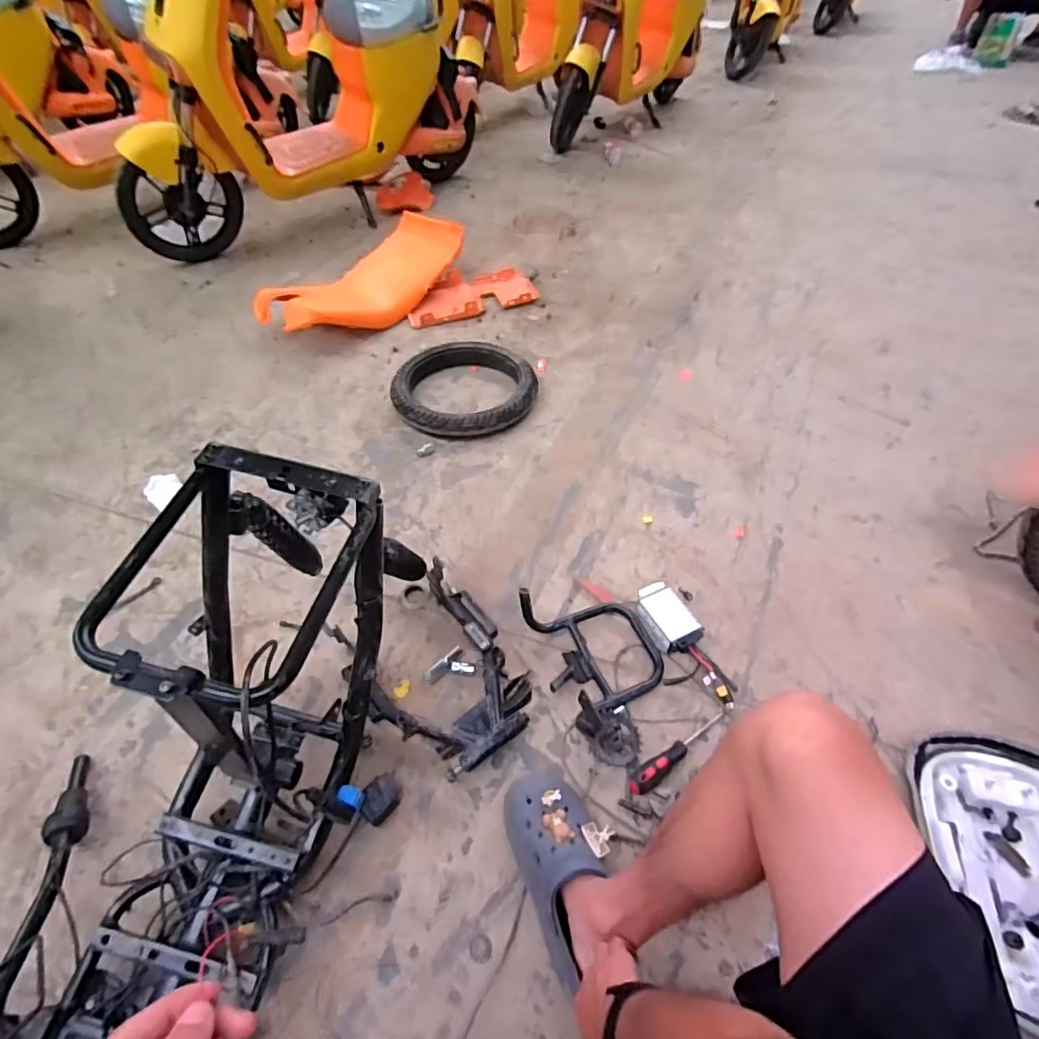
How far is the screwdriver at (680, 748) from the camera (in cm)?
85.9
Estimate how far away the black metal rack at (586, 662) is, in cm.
93.8
